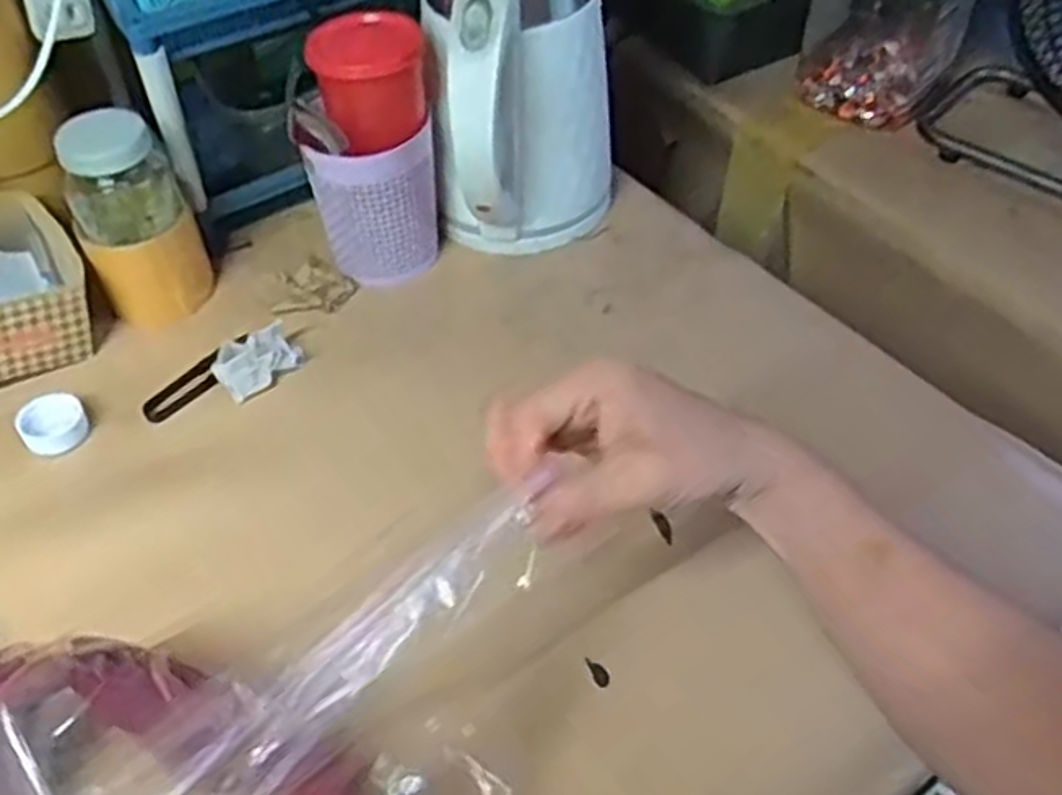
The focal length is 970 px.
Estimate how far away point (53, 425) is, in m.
0.639
